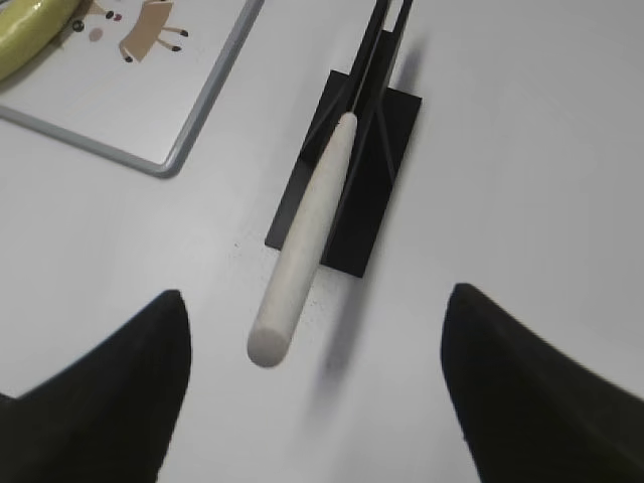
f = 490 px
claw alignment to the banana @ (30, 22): Left 22.0 cm, up 5.5 cm
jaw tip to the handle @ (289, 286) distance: 9.7 cm
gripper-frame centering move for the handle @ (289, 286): Left 1.2 cm, down 4.2 cm
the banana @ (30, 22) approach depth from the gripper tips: 32.6 cm
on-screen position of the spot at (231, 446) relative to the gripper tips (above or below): Below
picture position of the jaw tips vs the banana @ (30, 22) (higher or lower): Lower
